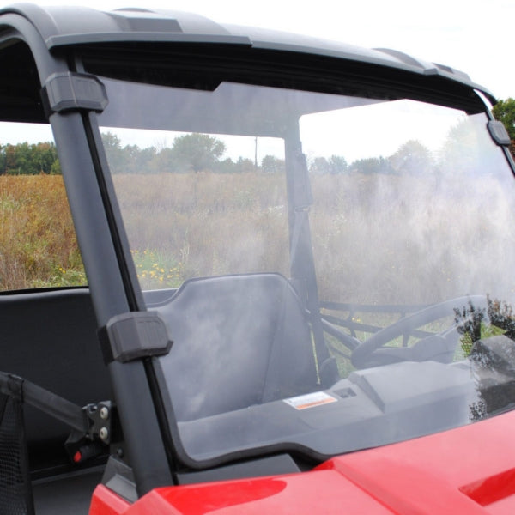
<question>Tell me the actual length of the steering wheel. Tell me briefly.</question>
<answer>I'd say 0.33 m.</answer>
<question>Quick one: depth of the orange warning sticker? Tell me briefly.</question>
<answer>Close to 2.16 m.</answer>
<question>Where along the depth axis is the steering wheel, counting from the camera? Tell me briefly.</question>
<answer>Around 2.34 m.</answer>
